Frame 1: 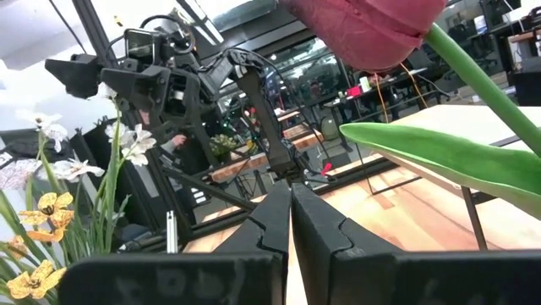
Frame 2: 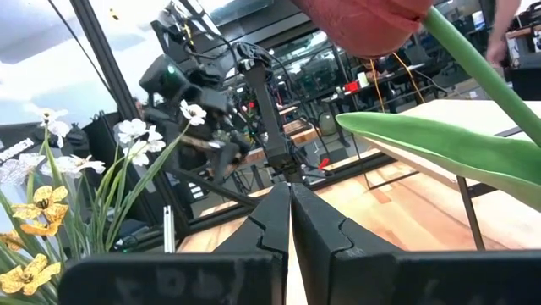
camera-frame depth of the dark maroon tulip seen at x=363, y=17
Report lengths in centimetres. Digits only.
6.7
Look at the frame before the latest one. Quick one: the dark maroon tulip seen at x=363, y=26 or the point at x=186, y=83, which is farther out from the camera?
point at x=186, y=83
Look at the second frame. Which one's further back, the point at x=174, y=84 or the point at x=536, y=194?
point at x=174, y=84
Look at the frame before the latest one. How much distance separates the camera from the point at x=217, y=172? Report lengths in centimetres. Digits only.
181.6
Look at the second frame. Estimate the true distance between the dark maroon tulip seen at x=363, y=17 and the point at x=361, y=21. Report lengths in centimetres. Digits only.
0.1
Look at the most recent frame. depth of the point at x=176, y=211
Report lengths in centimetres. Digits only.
78.3
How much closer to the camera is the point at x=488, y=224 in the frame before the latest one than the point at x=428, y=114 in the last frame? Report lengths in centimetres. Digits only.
10.5
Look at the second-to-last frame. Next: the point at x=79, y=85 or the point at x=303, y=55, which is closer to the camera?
point at x=79, y=85
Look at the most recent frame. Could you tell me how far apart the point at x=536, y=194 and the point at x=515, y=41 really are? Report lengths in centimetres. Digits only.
414.5
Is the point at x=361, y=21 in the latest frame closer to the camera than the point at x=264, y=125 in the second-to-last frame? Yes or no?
Yes
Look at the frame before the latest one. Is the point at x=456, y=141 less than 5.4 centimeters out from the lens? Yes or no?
No
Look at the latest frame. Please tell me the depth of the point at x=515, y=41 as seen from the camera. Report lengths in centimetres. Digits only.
301.8
